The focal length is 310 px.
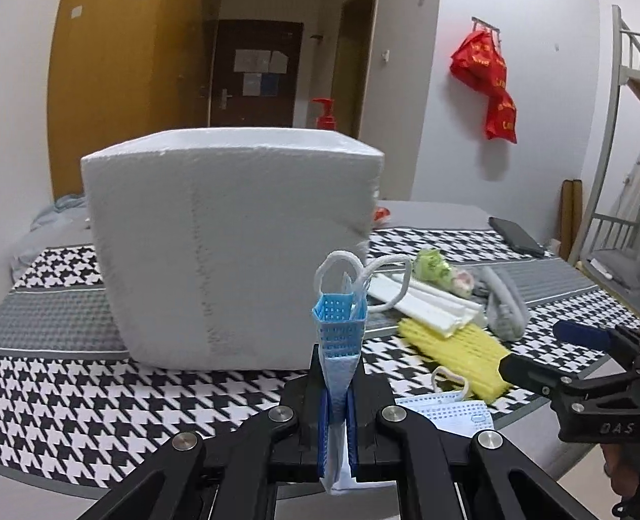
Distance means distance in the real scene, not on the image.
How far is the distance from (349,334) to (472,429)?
11.5 centimetres

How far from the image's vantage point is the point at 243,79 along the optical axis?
10.651 ft

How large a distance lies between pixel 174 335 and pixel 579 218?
2661 mm

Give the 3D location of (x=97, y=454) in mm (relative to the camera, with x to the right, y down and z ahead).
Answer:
(-148, 124, 135)

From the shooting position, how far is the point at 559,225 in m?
1.929

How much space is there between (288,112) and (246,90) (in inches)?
23.47

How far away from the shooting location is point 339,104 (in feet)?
8.642

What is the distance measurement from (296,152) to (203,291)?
0.325 feet

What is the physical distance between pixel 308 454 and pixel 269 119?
398.9 centimetres

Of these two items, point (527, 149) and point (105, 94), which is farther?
point (527, 149)

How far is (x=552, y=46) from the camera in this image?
121.1 centimetres

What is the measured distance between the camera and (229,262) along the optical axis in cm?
17.6

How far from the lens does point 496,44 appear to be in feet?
3.858

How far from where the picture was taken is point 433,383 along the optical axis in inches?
8.76

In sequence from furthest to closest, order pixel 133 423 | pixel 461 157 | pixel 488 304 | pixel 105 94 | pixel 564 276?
pixel 461 157 → pixel 105 94 → pixel 564 276 → pixel 488 304 → pixel 133 423

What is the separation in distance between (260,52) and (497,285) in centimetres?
389.8

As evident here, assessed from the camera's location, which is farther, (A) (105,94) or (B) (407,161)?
(B) (407,161)

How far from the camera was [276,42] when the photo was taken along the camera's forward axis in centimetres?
310.5

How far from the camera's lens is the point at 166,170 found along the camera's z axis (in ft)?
0.476

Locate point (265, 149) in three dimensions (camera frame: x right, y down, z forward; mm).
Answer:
(-28, -56, 150)

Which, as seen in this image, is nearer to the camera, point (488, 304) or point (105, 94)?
point (488, 304)

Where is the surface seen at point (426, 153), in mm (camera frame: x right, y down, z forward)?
(524, -532, 1423)

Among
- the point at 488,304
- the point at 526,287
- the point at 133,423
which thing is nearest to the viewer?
the point at 133,423
